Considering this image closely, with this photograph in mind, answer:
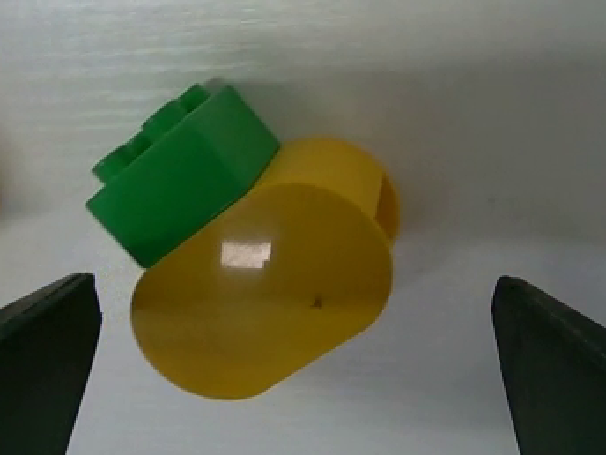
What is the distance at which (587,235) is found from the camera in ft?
0.529

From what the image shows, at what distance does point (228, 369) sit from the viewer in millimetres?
155

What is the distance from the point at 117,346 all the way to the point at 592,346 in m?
0.137

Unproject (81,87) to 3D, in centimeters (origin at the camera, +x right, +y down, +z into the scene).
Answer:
(-5.4, -3.4, 16.9)

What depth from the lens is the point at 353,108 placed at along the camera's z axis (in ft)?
0.523

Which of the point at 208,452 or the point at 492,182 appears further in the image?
the point at 208,452

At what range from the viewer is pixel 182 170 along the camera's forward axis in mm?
138

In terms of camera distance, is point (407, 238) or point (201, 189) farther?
point (407, 238)

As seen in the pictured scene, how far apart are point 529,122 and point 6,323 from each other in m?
0.114

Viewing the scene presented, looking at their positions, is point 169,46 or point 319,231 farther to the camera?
point 169,46

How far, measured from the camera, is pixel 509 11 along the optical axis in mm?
145

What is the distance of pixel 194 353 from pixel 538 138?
0.298 feet

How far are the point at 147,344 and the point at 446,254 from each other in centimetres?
7.4

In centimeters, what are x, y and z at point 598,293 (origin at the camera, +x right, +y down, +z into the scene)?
(7.2, 1.6, 16.7)

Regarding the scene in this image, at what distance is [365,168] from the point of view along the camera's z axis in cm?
15.5

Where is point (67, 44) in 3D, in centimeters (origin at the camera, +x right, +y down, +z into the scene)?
(-5.6, -4.4, 16.5)

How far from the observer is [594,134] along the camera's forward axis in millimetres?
152

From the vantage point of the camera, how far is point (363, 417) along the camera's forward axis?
0.634 ft

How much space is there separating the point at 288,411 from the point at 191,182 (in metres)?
0.086

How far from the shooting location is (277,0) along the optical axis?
0.153 meters

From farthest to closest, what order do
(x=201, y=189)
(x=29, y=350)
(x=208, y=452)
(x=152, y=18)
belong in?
(x=208, y=452) → (x=152, y=18) → (x=201, y=189) → (x=29, y=350)

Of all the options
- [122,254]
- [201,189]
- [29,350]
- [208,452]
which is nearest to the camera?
[29,350]

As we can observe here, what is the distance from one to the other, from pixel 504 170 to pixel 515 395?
5.2 cm
